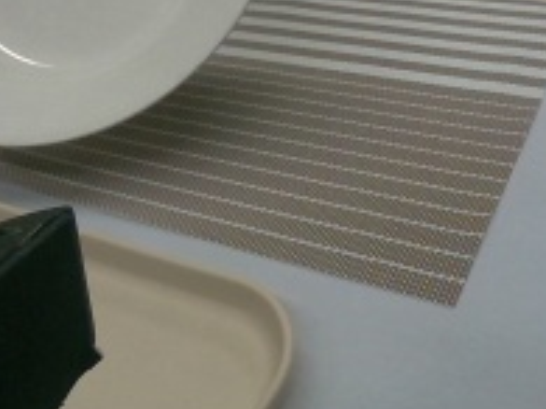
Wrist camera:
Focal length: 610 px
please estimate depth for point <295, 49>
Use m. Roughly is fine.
Approx. 0.39 m.

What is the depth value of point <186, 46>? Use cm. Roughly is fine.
Approx. 28 cm.

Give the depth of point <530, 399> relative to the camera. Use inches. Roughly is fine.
Approx. 7 in.

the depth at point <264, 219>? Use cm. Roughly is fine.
Approx. 26 cm.

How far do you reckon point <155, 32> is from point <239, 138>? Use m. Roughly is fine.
Approx. 0.06 m.

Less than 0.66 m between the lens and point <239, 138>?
Yes.

